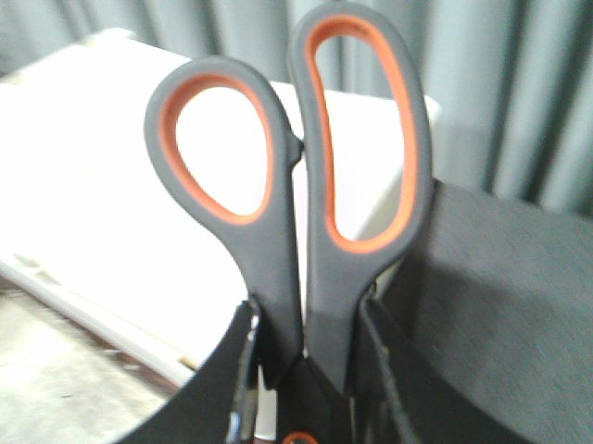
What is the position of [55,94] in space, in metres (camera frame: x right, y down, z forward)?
(-0.185, -0.091, 0.358)

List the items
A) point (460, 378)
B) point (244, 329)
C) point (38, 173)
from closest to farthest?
point (244, 329), point (38, 173), point (460, 378)

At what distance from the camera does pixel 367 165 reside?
28.1 centimetres

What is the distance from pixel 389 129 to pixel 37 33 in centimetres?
67.7

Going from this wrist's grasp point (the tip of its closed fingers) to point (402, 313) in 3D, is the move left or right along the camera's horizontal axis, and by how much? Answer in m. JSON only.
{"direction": "right", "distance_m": 0.103}

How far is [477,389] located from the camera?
0.398m

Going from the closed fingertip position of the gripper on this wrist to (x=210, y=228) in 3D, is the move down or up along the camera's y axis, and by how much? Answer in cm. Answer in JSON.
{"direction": "up", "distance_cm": 2.8}

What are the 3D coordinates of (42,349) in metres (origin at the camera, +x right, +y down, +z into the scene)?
(-0.198, 0.109, 0.362)

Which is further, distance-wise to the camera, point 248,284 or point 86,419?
point 86,419

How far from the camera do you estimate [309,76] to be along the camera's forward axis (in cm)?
11.0

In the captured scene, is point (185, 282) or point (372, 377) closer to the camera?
point (372, 377)

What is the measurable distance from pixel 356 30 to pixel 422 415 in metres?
0.087

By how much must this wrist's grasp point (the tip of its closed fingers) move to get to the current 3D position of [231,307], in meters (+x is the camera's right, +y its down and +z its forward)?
(-0.034, 0.016, 0.110)

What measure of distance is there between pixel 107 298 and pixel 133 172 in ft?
0.281

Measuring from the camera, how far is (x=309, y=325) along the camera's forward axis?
114mm

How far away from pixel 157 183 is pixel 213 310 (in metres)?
0.099

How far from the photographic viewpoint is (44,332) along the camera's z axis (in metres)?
0.375

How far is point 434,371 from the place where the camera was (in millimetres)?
78

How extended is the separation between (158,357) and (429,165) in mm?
184

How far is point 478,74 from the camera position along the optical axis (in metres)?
0.460

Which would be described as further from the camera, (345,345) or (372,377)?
(345,345)

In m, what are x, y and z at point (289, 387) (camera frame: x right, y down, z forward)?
(-0.001, 0.044, 0.115)

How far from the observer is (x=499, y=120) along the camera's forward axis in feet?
1.591

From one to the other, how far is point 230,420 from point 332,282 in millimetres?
46

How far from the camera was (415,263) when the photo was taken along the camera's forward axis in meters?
0.489

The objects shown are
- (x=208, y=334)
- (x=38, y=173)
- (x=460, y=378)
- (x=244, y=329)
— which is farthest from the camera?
(x=460, y=378)

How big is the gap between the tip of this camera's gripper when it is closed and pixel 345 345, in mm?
11
